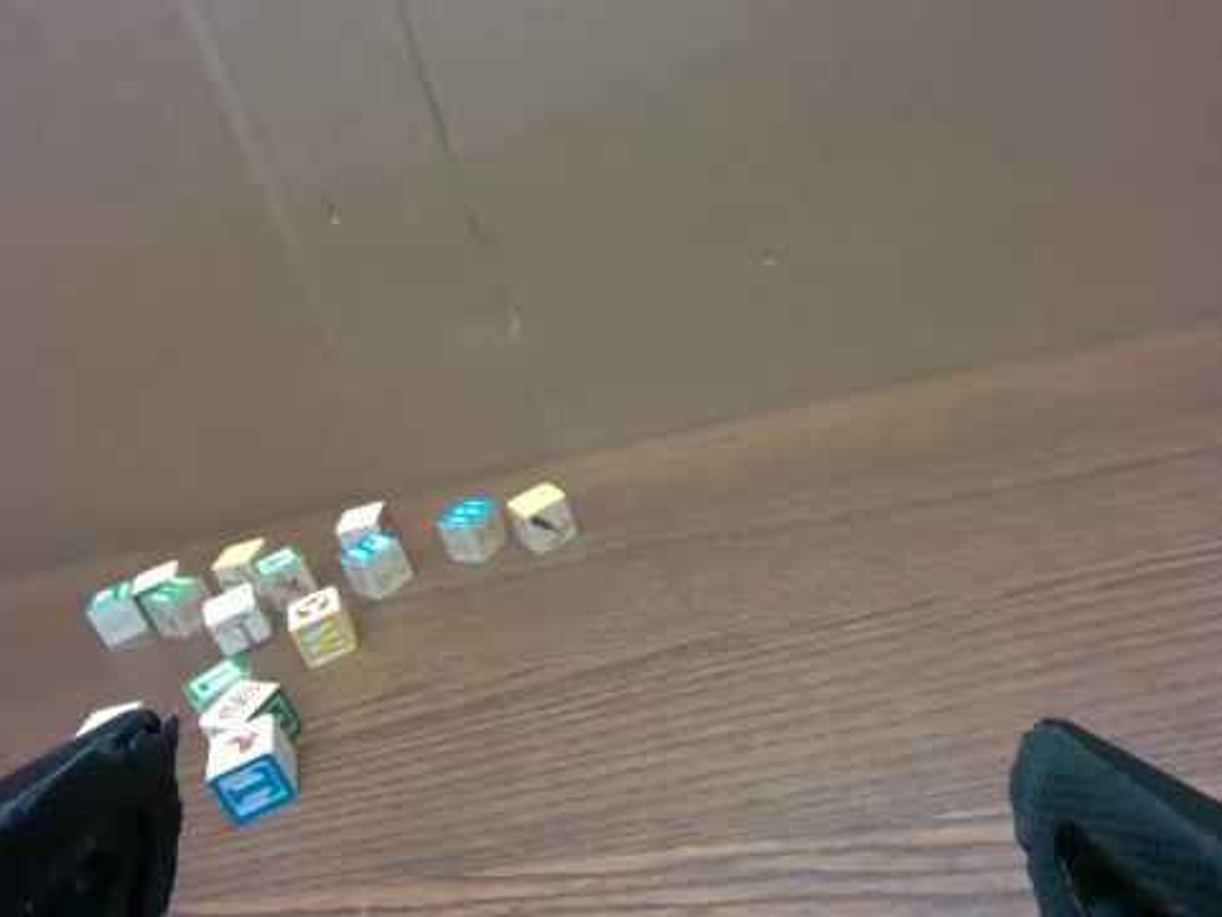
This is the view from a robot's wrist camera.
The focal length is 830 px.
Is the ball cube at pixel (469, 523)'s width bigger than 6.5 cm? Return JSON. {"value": false}
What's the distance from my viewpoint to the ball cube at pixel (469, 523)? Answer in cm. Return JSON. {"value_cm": 52.7}
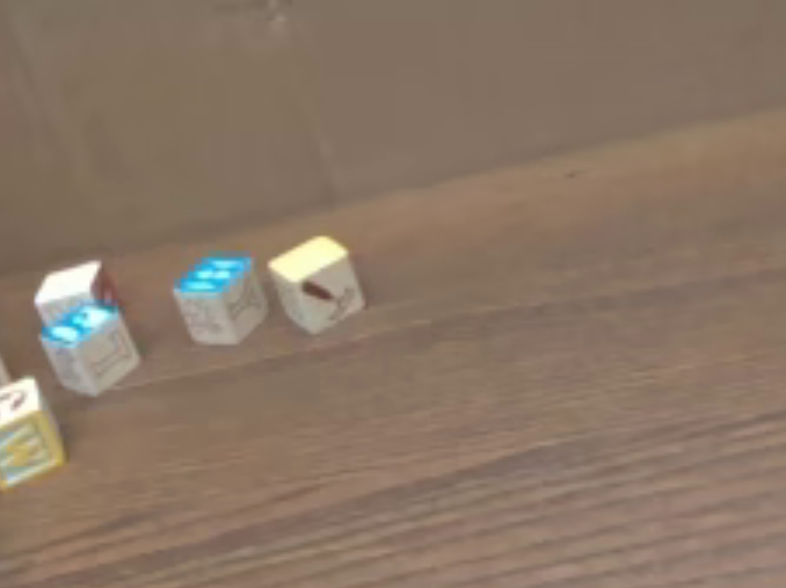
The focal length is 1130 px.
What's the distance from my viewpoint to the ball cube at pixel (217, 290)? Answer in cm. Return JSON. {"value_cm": 52.7}
